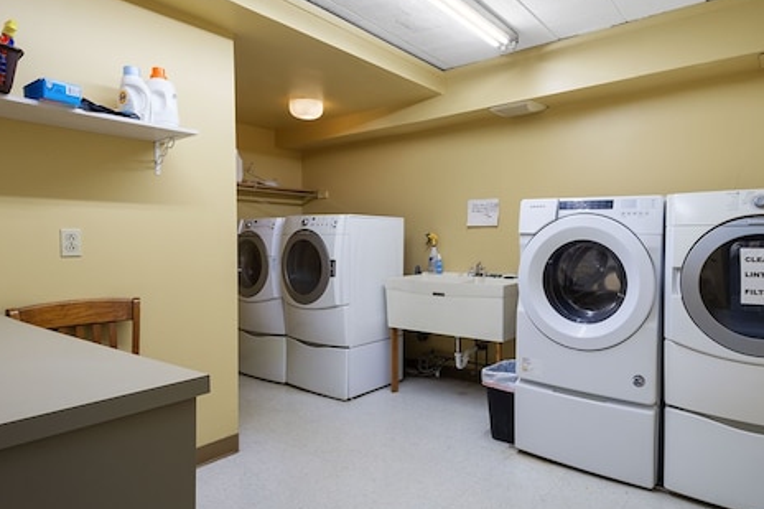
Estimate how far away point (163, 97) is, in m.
2.025
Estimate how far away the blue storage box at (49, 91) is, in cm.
165.5
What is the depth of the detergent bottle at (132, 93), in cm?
195.1
